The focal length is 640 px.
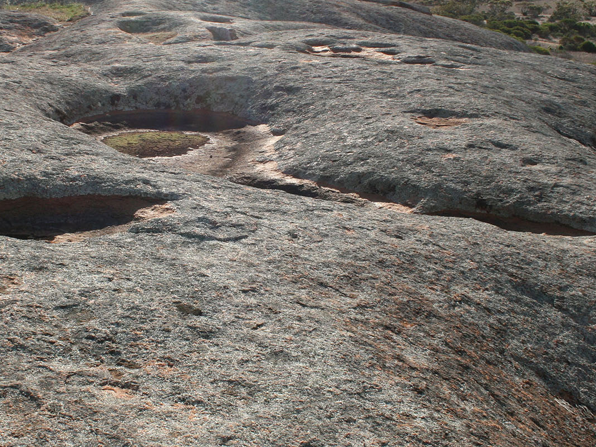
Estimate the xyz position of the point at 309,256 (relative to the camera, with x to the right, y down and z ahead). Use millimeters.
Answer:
(79, 241, 4829)

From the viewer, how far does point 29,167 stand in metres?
5.63

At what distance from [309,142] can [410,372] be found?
4.84 meters

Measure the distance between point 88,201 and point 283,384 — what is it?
9.89 feet

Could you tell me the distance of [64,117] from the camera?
848 cm

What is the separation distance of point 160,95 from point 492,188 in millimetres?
5486

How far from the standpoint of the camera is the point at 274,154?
8178 millimetres

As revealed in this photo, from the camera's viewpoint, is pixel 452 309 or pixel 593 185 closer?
pixel 452 309

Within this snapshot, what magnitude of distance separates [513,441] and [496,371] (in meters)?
0.66

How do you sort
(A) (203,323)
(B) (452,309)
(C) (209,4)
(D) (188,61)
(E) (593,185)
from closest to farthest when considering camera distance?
(A) (203,323) → (B) (452,309) → (E) (593,185) → (D) (188,61) → (C) (209,4)

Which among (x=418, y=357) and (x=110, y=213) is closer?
(x=418, y=357)

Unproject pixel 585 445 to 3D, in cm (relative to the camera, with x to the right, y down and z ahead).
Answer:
(168, 130, 407)

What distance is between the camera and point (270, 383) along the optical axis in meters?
3.35

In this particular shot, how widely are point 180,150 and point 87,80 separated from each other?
2.33m

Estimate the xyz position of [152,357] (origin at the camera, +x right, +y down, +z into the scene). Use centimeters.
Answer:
(-78, 71, 340)

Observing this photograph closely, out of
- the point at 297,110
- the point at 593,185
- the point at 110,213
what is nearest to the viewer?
the point at 110,213

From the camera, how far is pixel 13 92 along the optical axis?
8.18 m

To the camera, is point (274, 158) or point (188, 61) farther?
point (188, 61)

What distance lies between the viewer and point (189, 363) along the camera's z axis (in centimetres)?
340

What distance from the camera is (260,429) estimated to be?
3.01 m

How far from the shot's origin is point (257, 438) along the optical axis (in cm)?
295

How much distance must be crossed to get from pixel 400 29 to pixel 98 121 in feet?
36.2
